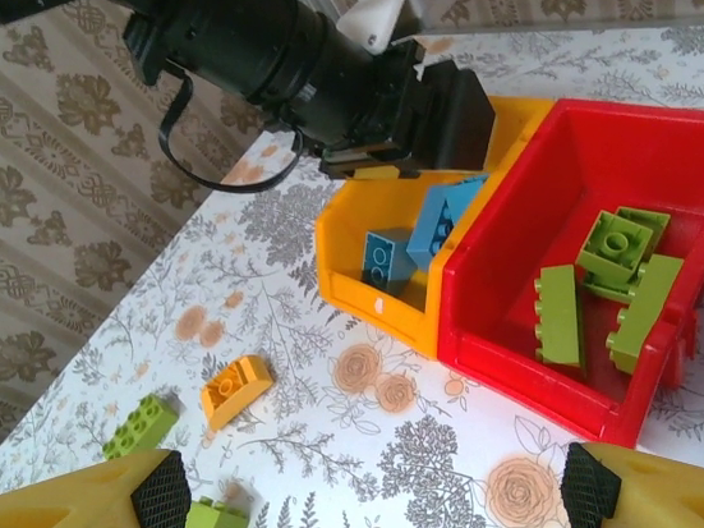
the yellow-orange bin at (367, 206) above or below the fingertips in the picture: Above
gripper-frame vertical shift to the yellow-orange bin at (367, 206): Down 4.0 cm
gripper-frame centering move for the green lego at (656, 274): Right 15.8 cm and down 4.1 cm
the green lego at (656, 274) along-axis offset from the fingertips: 17.7 cm
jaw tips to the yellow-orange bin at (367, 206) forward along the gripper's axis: 30.3 cm
